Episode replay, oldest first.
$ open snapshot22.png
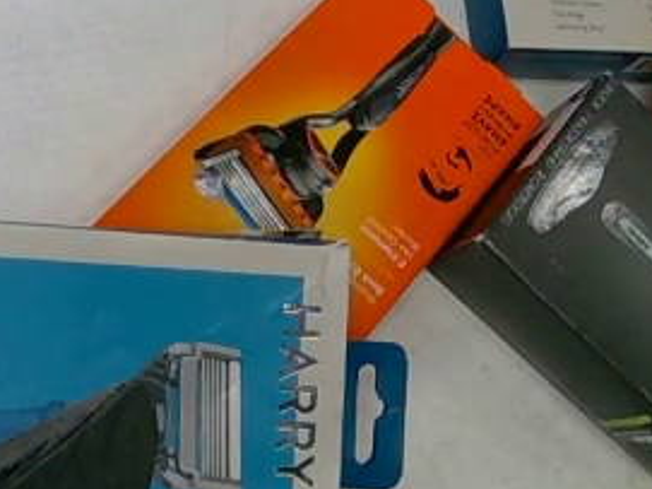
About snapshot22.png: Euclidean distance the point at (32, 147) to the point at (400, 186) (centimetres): 13.7
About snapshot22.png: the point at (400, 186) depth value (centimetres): 37.1
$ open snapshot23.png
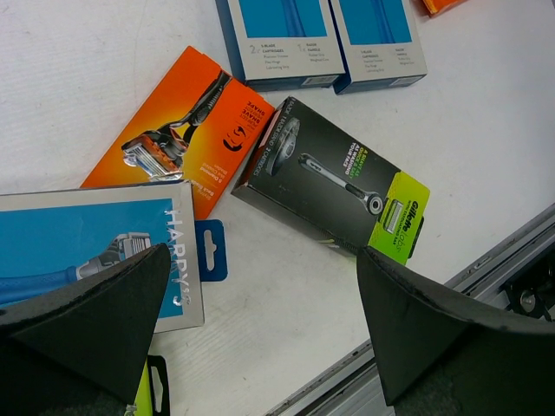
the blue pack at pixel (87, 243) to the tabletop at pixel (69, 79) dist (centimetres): 15.7
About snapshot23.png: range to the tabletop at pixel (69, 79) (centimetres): 29.6
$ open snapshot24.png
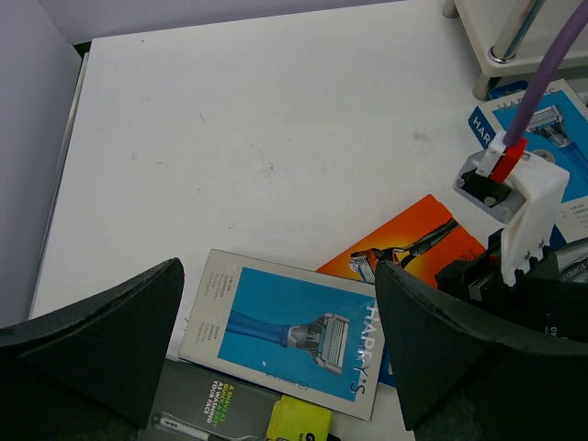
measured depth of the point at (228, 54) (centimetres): 54.8
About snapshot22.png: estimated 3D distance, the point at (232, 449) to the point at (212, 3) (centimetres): 18.7
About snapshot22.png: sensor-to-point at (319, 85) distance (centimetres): 37.2
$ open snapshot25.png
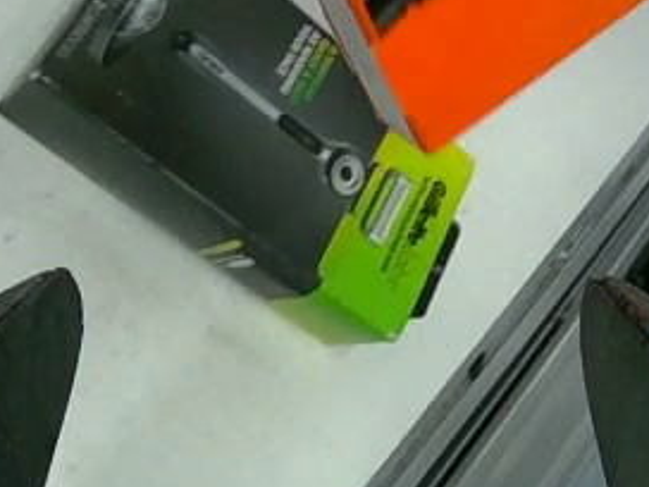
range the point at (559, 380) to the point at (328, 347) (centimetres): 15.5
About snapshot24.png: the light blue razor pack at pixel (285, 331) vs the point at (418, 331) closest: point at (418, 331)
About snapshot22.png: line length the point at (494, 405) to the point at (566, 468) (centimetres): 4.3
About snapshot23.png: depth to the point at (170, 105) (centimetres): 30.1
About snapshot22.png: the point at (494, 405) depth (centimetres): 38.8
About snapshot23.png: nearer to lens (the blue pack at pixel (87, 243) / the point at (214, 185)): blue pack at pixel (87, 243)
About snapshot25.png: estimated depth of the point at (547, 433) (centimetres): 51.2
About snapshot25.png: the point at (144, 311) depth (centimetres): 39.4
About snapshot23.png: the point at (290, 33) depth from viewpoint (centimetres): 33.9
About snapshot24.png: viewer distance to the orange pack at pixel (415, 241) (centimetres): 38.2
